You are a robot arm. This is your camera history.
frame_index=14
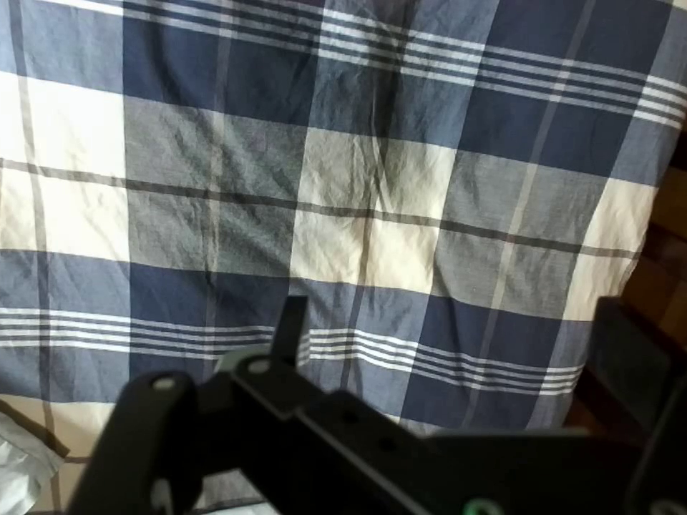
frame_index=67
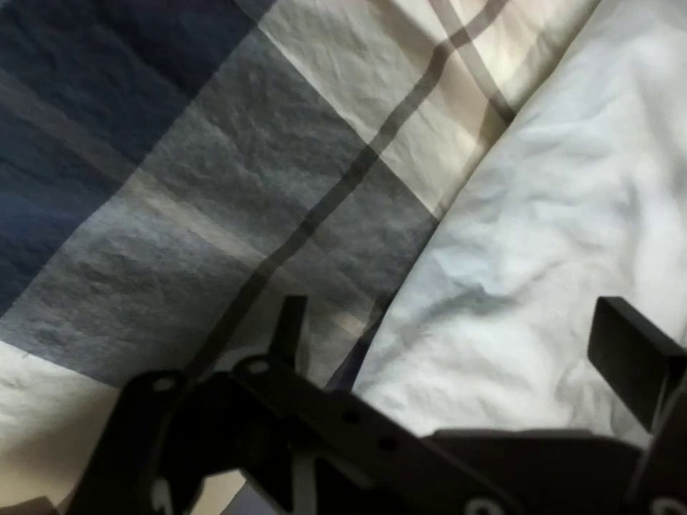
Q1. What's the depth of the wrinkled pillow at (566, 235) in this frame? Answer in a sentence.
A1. Measured from the camera, the wrinkled pillow at (566, 235) is 24.6 centimeters away.

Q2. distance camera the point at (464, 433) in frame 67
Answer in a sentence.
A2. The z-distance from the camera to the point at (464, 433) in frame 67 is 9.8 centimeters.

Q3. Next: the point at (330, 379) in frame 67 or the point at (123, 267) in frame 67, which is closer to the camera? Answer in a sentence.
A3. Weighing the point at (330, 379) in frame 67 against the point at (123, 267) in frame 67 for camera distance, the nearer is the point at (123, 267) in frame 67.

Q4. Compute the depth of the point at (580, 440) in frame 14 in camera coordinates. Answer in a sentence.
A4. Along the camera's viewing axis, the point at (580, 440) in frame 14 is 9.5 centimeters out.

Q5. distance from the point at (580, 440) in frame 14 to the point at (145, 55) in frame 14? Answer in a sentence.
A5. As the crow flies, the point at (580, 440) in frame 14 to the point at (145, 55) in frame 14 is 44.2 centimeters.

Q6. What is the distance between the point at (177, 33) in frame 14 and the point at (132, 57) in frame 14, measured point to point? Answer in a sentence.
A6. From the point at (177, 33) in frame 14 to the point at (132, 57) in frame 14 it is 4.2 centimeters.

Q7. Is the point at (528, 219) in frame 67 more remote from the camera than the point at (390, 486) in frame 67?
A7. Yep

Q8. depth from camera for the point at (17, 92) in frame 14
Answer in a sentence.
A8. The camera sees the point at (17, 92) in frame 14 at a depth of 43.4 centimeters.

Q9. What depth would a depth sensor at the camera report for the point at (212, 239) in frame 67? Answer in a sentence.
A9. Measured from the camera, the point at (212, 239) in frame 67 is 23.2 centimeters away.

